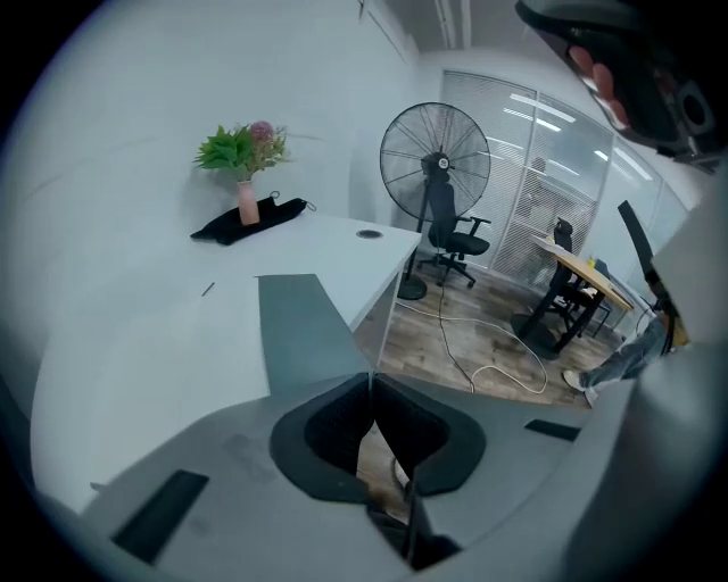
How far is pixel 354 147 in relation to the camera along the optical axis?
88.6 centimetres

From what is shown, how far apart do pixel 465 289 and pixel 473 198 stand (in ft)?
3.063

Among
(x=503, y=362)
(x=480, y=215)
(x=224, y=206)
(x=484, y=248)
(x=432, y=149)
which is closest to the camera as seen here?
(x=224, y=206)

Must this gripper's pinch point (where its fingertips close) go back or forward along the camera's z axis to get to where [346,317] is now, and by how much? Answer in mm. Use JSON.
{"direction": "forward", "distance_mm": 74}

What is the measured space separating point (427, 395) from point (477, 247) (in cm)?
168.2

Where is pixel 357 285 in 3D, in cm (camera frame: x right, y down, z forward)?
(-1.3, -0.7, 23.4)

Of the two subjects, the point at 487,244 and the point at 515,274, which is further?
the point at 515,274

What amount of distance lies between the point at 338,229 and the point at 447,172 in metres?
0.971

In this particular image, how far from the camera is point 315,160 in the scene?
2.271 ft

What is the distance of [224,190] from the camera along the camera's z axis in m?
0.413

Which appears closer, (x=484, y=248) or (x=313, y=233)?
(x=313, y=233)

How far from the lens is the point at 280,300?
17.8cm

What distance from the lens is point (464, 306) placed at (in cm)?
138.3

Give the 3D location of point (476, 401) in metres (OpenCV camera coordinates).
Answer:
(0.048, 0.049, 0.061)

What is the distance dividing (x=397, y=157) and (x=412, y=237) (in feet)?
2.777

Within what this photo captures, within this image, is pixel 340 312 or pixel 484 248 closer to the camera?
pixel 340 312

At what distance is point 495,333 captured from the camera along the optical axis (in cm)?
114.4

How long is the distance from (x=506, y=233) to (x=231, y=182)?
2431mm

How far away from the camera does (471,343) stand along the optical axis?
105.9 cm

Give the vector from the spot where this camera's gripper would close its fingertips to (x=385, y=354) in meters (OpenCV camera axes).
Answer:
(0.098, 0.317, 0.861)

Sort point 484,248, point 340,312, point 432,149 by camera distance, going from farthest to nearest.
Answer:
point 484,248 > point 432,149 > point 340,312

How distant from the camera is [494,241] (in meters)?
1.758

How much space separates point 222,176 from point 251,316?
0.551 meters

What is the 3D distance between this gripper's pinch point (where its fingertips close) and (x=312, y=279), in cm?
16.2

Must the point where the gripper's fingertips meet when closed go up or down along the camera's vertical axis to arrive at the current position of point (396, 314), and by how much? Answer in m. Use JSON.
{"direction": "down", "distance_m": 0.118}

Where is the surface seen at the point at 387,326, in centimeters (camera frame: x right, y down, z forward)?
(7.0, 12.3, 58.0)

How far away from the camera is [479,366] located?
0.917 m
